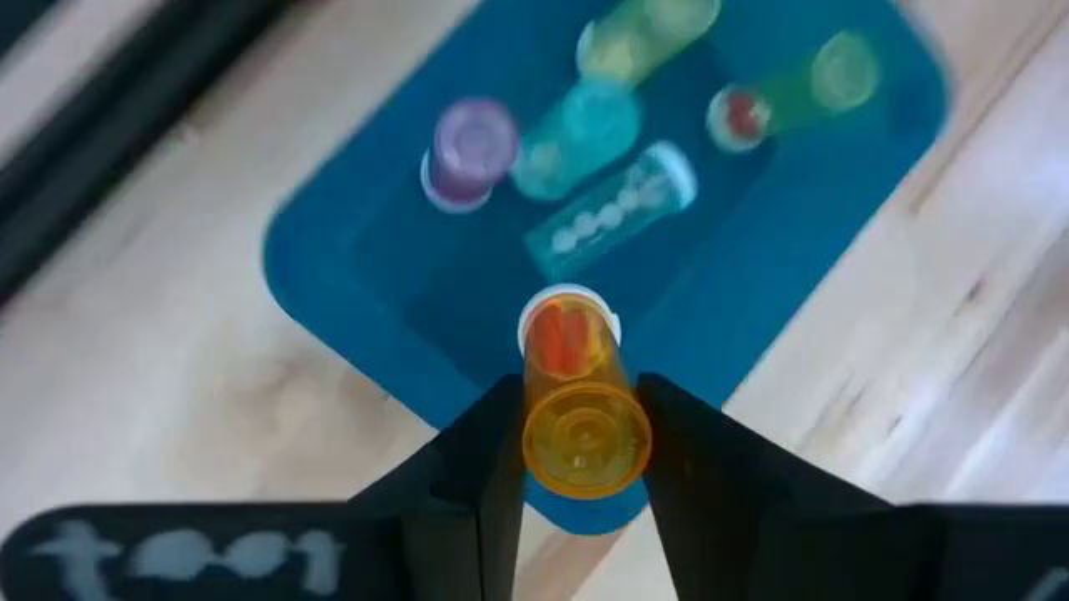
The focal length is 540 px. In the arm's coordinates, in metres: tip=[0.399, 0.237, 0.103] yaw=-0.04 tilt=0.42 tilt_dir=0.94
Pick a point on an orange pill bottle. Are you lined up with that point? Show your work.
Orange pill bottle: pixel (582, 401)
Spot straight below the gripper: (588, 401)
Gap right in the picture ≈ -0.008 m
Gap up in the picture ≈ 0.004 m
Picture right, in the arm's axes = (cos(yaw), sin(yaw)) = (cos(-0.04), sin(-0.04)) = (0.999, -0.040)
Picture up, in the arm's axes = (-sin(yaw), cos(yaw)) = (0.040, 0.999)
Move = gap right * picture right + gap up * picture up = -0.008 * (0.999, -0.040) + 0.004 * (0.040, 0.999) = (-0.008, 0.004) m
Goal = tip + move = (0.399, 0.237) + (-0.008, 0.004) = (0.391, 0.241) m
Distance to move = sqrt((-0.008)^2 + 0.004^2) = 0.009 m
Lined up (within 0.02 m)? 0.009 < 0.02, so yes
